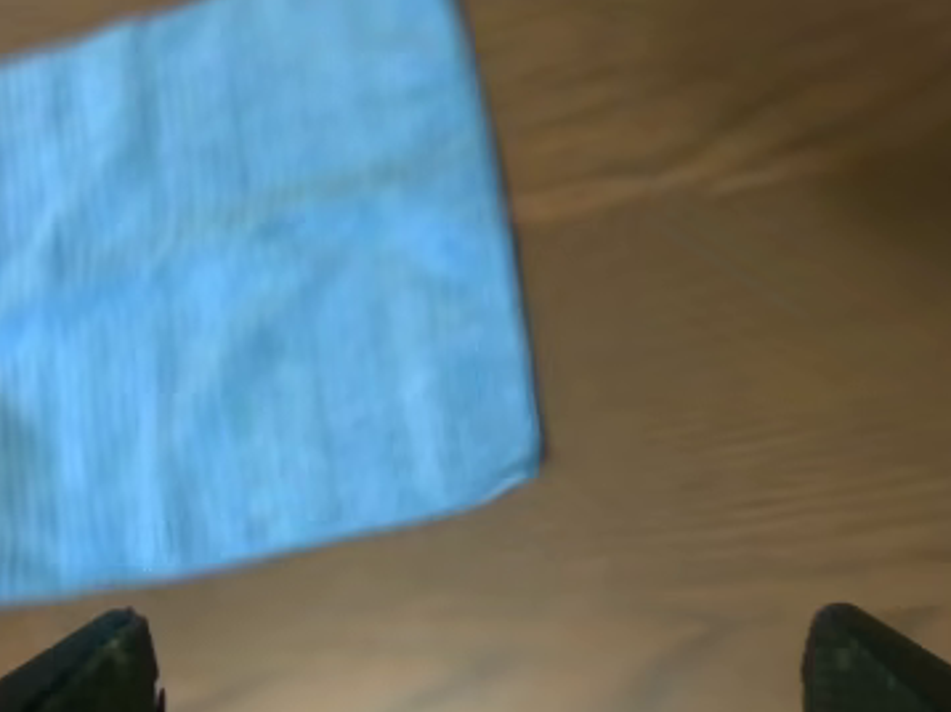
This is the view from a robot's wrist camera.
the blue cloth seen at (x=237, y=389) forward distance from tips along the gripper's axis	0.290 m
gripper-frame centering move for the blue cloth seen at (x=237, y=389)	0.110 m to the left; 0.111 m down
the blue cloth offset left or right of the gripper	0.110 m to the left
